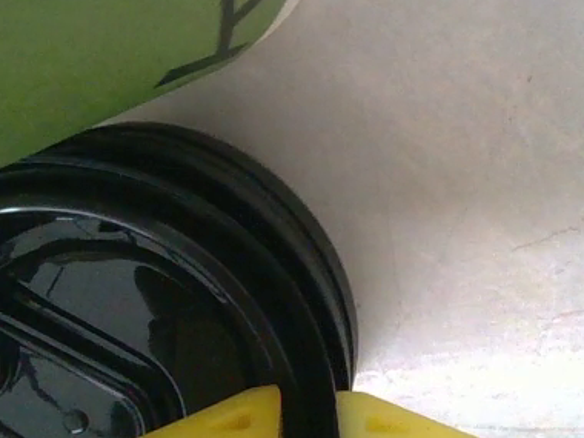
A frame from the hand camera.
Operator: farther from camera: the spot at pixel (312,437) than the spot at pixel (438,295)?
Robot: no
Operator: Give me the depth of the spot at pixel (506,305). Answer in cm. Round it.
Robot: around 12 centimetres
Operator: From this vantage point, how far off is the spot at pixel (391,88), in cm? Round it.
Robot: around 12 centimetres
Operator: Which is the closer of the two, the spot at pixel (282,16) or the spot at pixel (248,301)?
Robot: the spot at pixel (248,301)
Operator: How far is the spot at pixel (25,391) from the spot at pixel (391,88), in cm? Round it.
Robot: around 9 centimetres
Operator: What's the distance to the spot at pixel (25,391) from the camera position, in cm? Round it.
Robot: around 11 centimetres
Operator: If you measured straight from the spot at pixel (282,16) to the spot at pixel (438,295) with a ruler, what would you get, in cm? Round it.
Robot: around 7 centimetres
